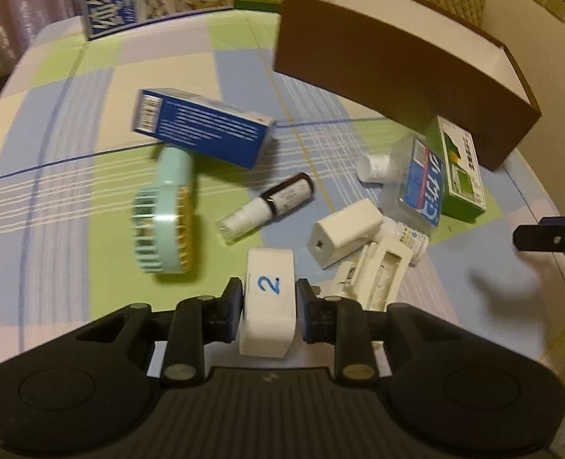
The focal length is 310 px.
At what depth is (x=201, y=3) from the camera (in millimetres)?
418

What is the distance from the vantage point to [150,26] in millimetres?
402

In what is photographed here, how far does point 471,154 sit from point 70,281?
420 millimetres

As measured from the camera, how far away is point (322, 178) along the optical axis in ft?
0.952

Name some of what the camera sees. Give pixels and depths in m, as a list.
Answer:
- brown box (401, 74): 0.299 m
- white block (268, 304): 0.136 m

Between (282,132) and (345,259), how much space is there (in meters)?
0.154

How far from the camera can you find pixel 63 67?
32.6 centimetres

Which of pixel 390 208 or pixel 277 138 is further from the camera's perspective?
pixel 277 138

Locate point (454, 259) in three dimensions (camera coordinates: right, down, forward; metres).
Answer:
(0.168, 0.031, 0.264)

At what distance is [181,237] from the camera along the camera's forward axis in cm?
18.4

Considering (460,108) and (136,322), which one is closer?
(136,322)

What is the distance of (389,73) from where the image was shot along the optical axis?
305 millimetres

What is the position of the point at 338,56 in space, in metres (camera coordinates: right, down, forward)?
(0.067, -0.202, 0.314)

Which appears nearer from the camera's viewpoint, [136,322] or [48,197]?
[136,322]

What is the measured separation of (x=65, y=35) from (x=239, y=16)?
33.7cm

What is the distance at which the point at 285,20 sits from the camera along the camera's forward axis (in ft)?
0.973

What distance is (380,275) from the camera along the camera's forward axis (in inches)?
8.74

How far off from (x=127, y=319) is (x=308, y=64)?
355mm
